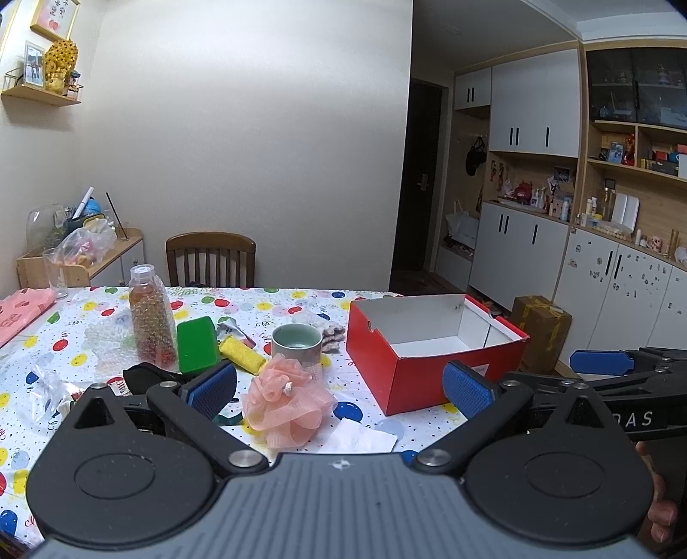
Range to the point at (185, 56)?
Somewhere near 1071 mm.
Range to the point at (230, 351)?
Somewhere near 534 mm.
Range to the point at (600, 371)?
Somewhere near 183 mm.
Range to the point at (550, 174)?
Somewhere near 2128 mm.
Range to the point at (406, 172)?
Somewhere near 3137 mm.
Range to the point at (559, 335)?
Somewhere near 1695 mm.
